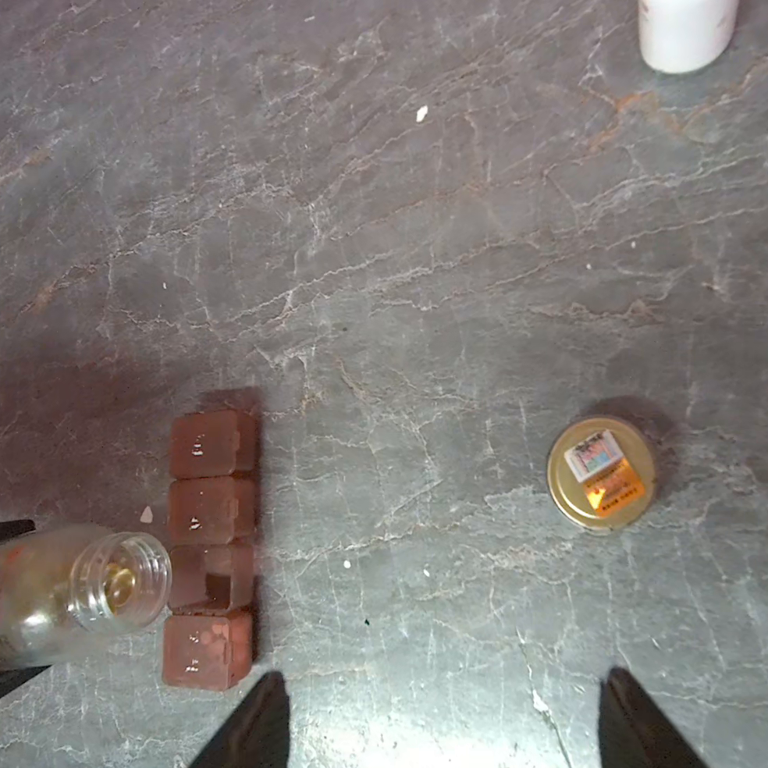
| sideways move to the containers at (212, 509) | 10.0 centimeters to the left |
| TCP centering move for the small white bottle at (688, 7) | 8.9 centimeters to the right, 12.1 centimeters up |
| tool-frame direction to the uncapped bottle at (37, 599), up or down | down |
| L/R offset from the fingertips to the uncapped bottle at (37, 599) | 14.5 centimeters to the left |
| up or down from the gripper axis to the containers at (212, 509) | down |
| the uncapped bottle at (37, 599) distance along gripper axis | 8.3 centimeters |
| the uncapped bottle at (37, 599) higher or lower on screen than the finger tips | higher |
